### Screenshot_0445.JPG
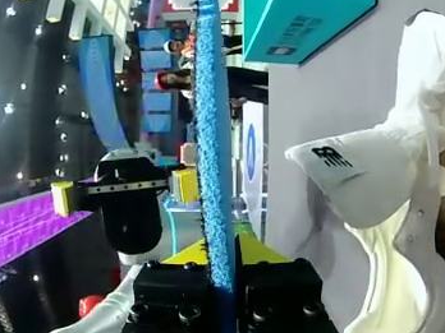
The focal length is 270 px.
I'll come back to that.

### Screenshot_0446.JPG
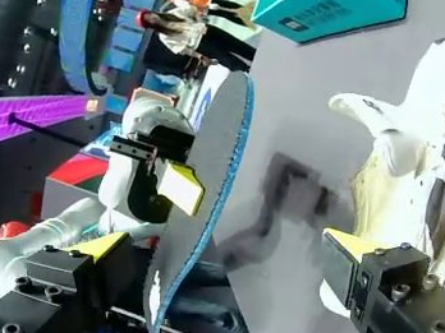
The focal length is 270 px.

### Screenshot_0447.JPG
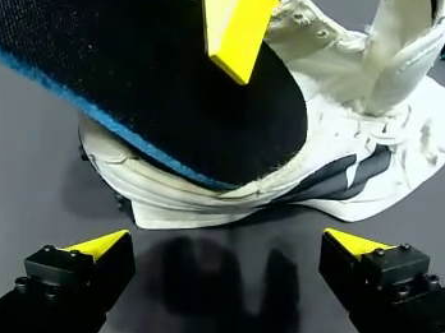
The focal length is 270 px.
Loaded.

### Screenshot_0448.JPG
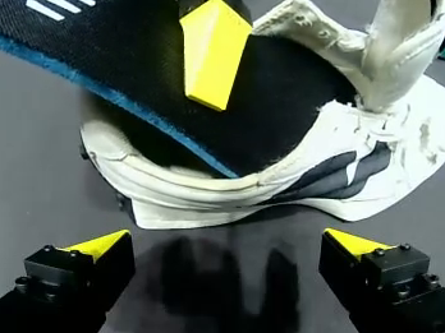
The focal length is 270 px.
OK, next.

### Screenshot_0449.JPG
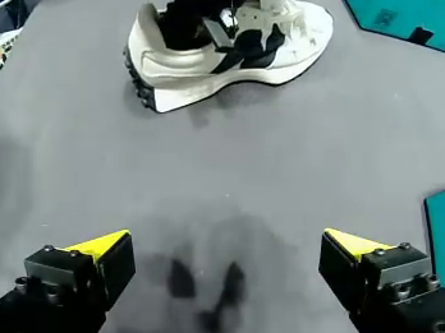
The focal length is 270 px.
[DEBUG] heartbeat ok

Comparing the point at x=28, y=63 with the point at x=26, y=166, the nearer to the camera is the point at x=26, y=166.
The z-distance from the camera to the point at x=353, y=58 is 379 millimeters.
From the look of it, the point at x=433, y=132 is 344 millimeters from the camera.
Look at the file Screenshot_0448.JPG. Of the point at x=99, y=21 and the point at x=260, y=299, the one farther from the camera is the point at x=260, y=299.
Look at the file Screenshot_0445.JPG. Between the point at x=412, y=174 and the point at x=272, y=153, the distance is 805 millimeters.
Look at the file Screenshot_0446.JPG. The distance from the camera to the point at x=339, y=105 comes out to 172 millimeters.
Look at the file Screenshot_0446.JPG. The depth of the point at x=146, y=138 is 271 millimeters.
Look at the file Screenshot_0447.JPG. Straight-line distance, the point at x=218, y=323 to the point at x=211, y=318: 6 millimeters.
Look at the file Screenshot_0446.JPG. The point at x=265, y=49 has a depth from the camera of 869 millimeters.
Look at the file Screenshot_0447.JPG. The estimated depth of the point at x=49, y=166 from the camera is 206 millimeters.
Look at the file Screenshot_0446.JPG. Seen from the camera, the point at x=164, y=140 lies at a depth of 275 millimeters.
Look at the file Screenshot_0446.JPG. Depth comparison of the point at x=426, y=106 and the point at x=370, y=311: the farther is the point at x=426, y=106.
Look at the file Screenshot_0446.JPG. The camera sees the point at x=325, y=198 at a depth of 409 millimeters.
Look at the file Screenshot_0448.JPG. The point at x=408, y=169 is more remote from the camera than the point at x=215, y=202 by 22 millimeters.
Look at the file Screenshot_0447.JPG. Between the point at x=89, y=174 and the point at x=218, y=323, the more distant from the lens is the point at x=89, y=174.
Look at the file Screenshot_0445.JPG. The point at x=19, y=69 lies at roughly 4620 millimeters from the camera.
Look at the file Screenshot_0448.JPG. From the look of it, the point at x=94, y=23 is 65 millimeters from the camera.
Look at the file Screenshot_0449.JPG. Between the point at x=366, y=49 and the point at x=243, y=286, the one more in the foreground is the point at x=243, y=286.
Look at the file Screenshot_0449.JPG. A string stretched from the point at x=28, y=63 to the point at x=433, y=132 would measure 656 millimeters.
